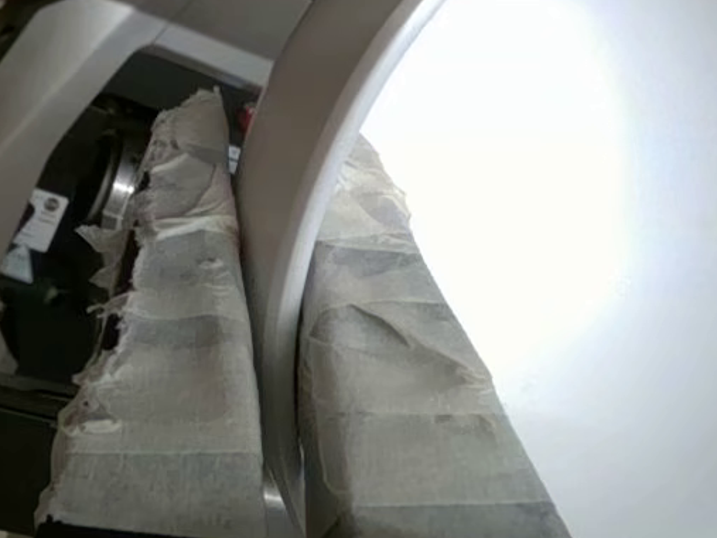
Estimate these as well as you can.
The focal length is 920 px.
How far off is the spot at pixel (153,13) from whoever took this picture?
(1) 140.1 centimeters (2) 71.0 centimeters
2
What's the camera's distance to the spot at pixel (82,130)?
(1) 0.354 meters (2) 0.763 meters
2
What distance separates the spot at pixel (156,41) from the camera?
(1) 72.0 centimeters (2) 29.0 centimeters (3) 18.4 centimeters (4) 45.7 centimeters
1
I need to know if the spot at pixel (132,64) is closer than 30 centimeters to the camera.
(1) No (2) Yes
1
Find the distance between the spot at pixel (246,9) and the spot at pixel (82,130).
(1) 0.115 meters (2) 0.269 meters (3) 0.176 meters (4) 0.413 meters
3
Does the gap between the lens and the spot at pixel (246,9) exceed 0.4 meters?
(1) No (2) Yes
2
